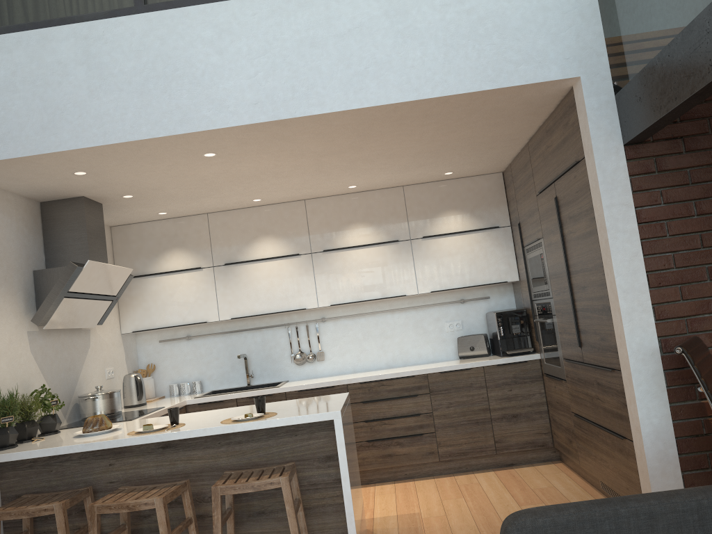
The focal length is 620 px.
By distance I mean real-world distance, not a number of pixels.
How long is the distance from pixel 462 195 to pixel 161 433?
127 inches

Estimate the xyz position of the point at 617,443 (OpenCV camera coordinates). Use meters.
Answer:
(1.45, 0.98, 3.42)

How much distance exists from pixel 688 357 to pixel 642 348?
16.5 inches

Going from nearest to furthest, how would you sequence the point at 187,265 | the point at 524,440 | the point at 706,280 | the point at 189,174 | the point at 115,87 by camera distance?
the point at 706,280
the point at 115,87
the point at 189,174
the point at 524,440
the point at 187,265

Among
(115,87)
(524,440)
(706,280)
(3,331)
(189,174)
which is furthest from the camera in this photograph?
(524,440)

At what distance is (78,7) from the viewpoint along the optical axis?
343 cm

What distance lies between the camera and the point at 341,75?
10.8 feet

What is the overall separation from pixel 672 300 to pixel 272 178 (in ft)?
8.92

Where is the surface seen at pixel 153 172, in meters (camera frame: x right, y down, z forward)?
(-1.30, -0.60, 3.94)

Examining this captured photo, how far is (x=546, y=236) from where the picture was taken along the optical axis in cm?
426

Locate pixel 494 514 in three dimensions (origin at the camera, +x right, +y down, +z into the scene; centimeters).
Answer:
(85, 153, 381)

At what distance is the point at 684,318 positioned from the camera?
311 cm

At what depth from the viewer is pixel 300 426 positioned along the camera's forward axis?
3.36 m

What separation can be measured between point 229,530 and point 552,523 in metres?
1.96

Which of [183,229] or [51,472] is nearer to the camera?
[51,472]

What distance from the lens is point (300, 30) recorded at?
3317mm

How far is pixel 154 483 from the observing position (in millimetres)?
3362

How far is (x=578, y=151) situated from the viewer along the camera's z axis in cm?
341

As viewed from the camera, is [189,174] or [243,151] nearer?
[243,151]

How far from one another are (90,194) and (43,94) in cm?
102

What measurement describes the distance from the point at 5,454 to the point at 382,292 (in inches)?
118

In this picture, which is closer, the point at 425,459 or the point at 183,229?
the point at 425,459

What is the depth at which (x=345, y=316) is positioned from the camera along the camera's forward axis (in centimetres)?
552
